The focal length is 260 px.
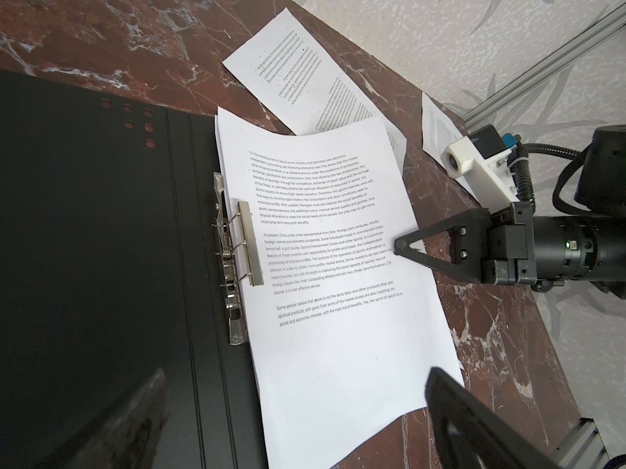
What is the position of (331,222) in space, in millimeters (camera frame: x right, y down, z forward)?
(20, -13, 299)

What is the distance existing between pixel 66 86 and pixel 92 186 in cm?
8.1

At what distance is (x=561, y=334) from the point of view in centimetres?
63.8

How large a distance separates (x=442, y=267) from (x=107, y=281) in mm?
284

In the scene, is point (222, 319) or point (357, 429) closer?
point (222, 319)

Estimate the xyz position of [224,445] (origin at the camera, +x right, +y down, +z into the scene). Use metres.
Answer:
(-0.060, 0.134, 0.176)

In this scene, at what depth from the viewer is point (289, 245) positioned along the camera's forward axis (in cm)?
26.0

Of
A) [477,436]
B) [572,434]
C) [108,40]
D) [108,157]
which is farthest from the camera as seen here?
[572,434]

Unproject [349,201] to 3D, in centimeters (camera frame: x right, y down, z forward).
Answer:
(4.1, -3.6, 31.1)

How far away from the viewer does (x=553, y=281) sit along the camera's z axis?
10.35 inches

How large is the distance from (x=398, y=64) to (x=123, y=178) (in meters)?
0.643

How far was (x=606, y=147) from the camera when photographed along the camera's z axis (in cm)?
22.4

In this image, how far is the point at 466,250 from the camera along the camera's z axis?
26.5cm

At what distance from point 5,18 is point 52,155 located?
0.110 m

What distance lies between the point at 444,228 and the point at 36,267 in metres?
0.324

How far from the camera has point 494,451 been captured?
0.216 ft

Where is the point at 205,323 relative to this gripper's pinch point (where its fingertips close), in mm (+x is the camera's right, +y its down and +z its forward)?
(-74, 12, 99)

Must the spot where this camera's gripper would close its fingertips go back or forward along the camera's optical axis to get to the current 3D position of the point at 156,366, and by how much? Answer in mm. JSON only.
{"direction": "forward", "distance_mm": 73}

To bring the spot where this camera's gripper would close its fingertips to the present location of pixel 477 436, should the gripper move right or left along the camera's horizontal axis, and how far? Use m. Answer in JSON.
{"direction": "right", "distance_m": 0.050}

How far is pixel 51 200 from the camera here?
6.34 inches

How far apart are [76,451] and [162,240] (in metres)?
0.156

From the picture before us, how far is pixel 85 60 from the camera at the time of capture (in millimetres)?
204

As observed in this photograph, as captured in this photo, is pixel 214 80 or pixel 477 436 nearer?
pixel 477 436

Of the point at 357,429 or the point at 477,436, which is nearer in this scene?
the point at 477,436

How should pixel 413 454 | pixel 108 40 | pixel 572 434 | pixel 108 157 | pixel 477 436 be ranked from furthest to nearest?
pixel 572 434 > pixel 413 454 > pixel 108 40 > pixel 108 157 > pixel 477 436

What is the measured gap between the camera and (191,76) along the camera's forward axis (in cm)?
26.3

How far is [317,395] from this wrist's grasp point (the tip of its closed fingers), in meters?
0.155
